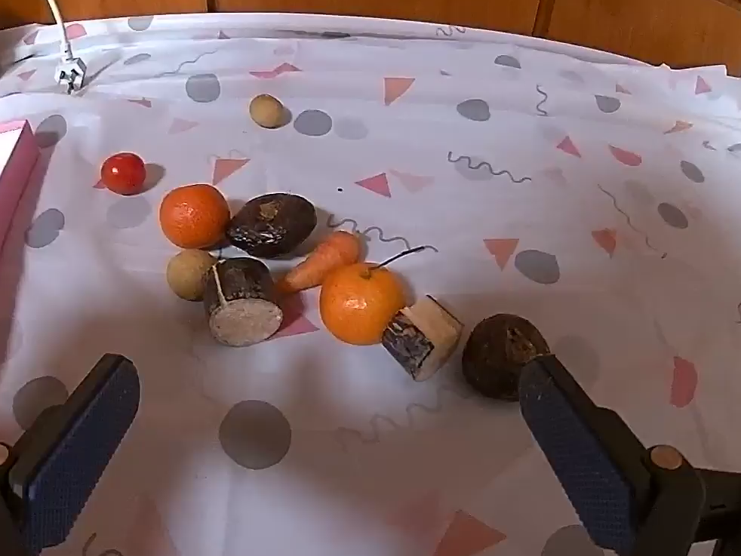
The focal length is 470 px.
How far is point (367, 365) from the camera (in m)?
0.205
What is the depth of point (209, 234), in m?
0.241
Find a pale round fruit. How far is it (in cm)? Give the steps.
Position in the image: (189, 265)
Opposite edges: (178, 296), (196, 249)
Apparent span = sqrt((196 - 178)^2 + (296 - 249)^2) = 50 px
Actual span: about 2.5 cm
Distance from the camera = focal length * actual span / apparent span = 470 * 2.5 / 50 = 23.5 cm
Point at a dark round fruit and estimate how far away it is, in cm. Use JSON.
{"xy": [503, 344], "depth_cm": 19.1}
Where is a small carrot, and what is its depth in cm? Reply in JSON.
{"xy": [339, 249], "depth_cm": 24.1}
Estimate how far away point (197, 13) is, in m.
0.484
